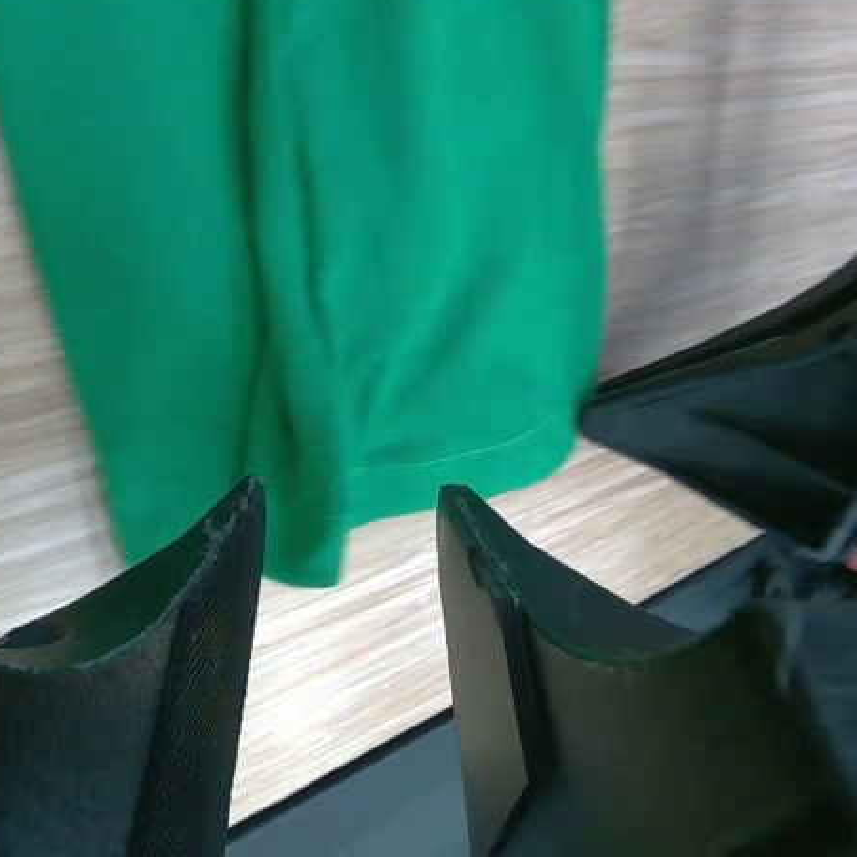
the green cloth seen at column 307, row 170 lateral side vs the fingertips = left
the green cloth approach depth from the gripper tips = 62mm
